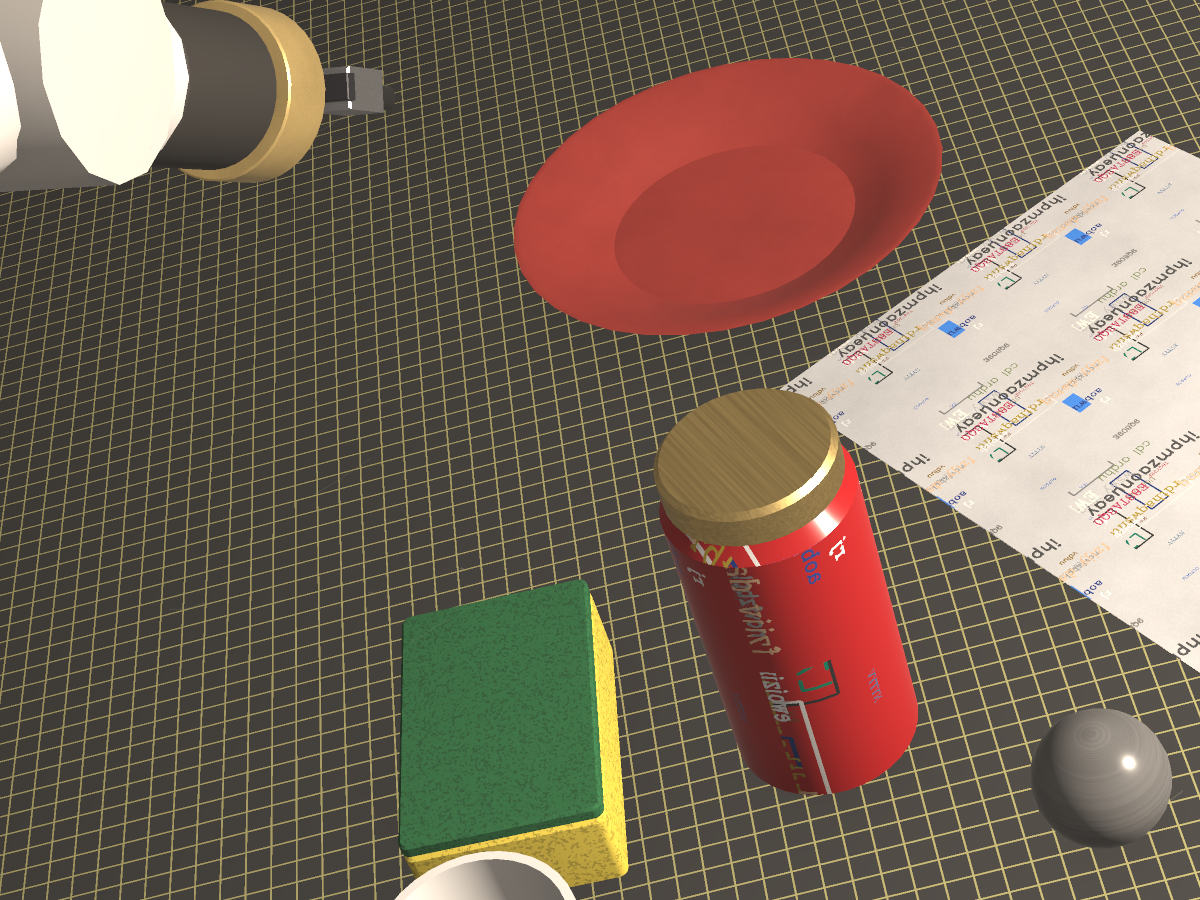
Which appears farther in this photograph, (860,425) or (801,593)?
(860,425)

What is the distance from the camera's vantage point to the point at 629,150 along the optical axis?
1.11m

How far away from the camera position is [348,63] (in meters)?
1.26

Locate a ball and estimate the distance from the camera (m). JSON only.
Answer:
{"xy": [1100, 778], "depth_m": 0.749}

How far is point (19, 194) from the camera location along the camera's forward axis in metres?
1.25

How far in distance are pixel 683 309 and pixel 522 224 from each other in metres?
0.10

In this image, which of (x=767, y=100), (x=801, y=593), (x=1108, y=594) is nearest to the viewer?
(x=801, y=593)

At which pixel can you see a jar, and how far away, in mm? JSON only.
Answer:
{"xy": [786, 589], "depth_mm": 748}

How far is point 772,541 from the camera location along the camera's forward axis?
2.429 feet

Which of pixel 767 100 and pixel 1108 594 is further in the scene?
pixel 767 100

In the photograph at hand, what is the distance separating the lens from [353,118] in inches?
48.02

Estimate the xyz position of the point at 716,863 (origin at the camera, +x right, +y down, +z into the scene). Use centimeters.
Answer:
(4.0, 14.2, 81.5)

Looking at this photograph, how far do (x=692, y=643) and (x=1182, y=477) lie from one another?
0.19m

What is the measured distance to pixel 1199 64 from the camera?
3.503 ft

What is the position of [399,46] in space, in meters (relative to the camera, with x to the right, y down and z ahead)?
(-0.106, -0.214, 1.259)

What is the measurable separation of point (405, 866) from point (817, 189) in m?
0.38

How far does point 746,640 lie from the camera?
2.517 feet

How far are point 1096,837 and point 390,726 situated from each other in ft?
0.92

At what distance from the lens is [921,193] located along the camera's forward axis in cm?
101.8
